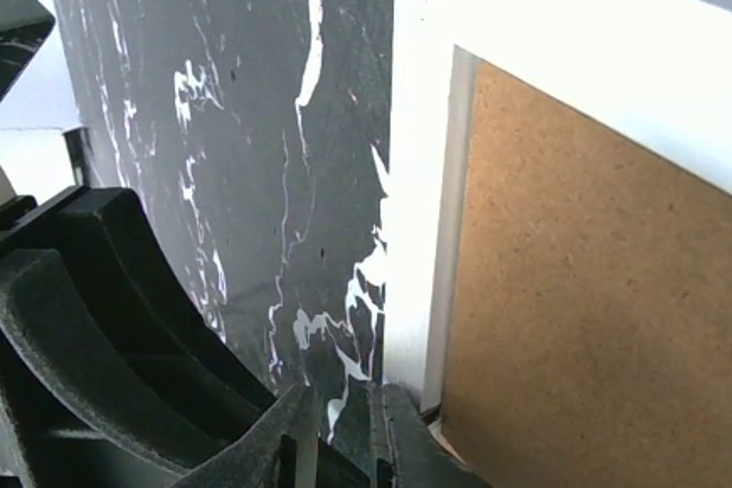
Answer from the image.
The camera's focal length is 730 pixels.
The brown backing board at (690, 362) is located 8 cm from the end effector's fingertips.
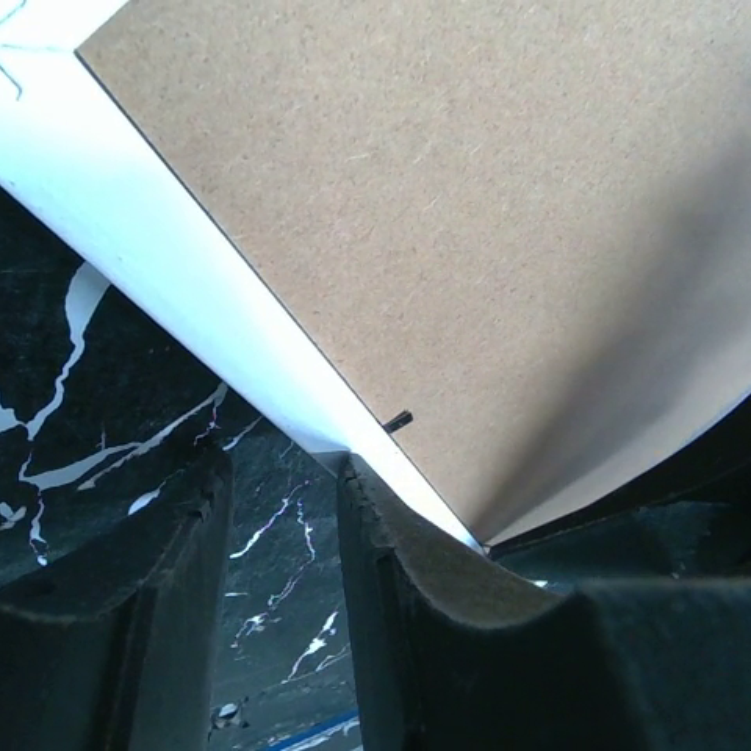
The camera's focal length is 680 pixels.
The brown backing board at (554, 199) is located 8 cm from the end effector's fingertips.
